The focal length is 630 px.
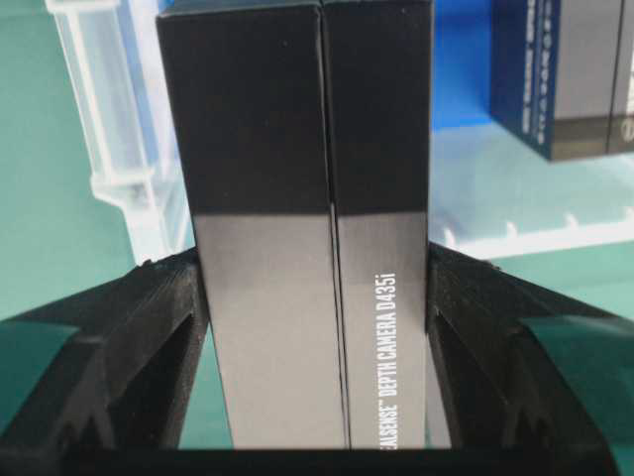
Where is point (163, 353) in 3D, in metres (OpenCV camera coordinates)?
(-0.031, 0.026, 0.138)

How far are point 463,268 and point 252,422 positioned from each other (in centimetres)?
7.1

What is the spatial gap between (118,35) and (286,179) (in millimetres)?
137

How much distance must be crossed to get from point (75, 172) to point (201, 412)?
0.224 metres

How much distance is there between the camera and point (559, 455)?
0.087m

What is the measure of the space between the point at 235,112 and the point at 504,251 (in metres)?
0.210

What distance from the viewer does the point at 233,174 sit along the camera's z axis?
5.36 inches

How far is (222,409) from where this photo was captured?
1.721ft

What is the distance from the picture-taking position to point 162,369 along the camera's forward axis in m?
0.135

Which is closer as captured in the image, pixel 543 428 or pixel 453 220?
pixel 543 428

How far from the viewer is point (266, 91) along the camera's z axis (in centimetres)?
12.8

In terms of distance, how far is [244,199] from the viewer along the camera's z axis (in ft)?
0.456

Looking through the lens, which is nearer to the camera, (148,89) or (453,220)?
(148,89)

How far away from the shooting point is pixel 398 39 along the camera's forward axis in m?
0.124

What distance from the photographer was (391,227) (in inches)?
5.61

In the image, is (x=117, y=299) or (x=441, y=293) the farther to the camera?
(x=441, y=293)

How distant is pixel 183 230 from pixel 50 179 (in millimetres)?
162

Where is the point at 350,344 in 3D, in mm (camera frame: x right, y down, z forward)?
(11, 28, 156)

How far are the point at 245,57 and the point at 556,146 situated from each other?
0.821 feet

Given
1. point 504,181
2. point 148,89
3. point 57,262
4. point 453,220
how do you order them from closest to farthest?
point 148,89 < point 453,220 < point 504,181 < point 57,262

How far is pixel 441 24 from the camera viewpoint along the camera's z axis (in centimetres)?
38.7

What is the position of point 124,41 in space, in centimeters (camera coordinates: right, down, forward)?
(-7.0, -7.4, 24.2)

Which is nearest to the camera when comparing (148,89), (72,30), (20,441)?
(20,441)
